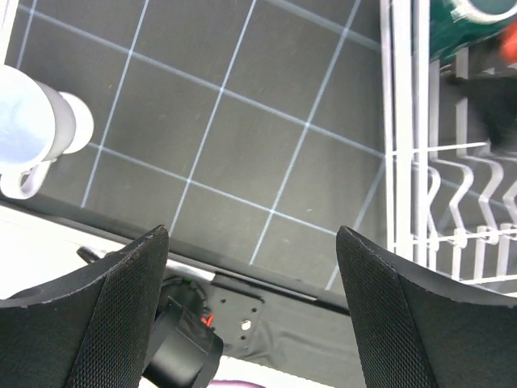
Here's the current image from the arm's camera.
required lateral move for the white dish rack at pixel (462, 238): right
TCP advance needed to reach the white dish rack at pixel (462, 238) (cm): 12.7
